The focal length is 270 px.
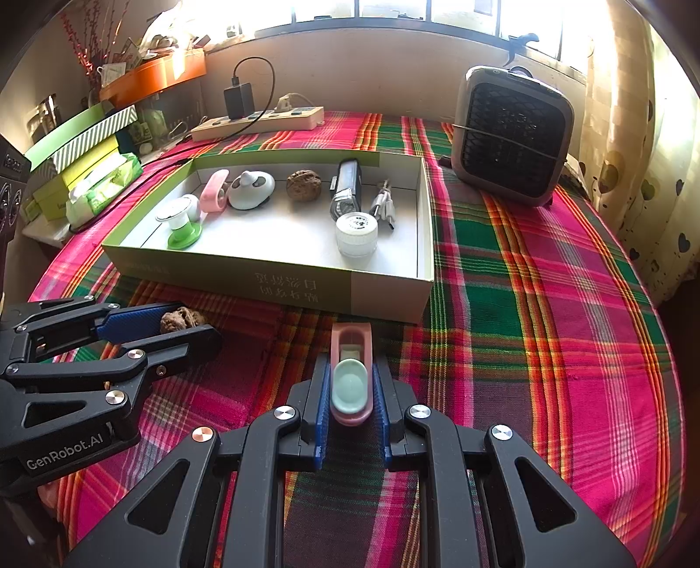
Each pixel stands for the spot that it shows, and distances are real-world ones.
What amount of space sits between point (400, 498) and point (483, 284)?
0.136 meters

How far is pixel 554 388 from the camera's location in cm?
11.3

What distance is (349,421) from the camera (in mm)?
98

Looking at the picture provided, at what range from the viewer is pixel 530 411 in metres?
0.107

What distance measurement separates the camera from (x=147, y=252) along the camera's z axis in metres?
0.138

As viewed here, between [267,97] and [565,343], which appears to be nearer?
[565,343]

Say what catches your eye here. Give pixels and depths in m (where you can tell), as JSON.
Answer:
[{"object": "white-and-green stand", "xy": [181, 223], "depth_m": 0.177}, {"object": "coiled cable", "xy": [384, 205]}, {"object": "shallow green box", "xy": [280, 279], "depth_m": 0.133}, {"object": "power strip", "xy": [262, 124], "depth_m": 0.370}, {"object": "white rounded gadget", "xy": [251, 188], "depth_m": 0.209}, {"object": "small heater", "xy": [512, 135], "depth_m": 0.181}]

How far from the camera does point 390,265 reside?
17.0 cm

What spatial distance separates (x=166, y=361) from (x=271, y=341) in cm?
6.0

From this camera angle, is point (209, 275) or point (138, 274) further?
point (138, 274)

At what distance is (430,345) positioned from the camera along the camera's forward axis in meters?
0.136

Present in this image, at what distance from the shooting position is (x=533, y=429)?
10.1cm

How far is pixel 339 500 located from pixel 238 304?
0.121 meters

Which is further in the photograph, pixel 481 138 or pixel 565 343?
pixel 481 138

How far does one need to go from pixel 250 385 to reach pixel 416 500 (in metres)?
0.096

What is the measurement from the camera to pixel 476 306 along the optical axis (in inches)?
5.94

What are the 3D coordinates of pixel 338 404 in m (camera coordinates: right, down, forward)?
(-0.004, 0.044, 0.100)

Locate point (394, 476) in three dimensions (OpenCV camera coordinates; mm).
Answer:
(20, 79, 96)
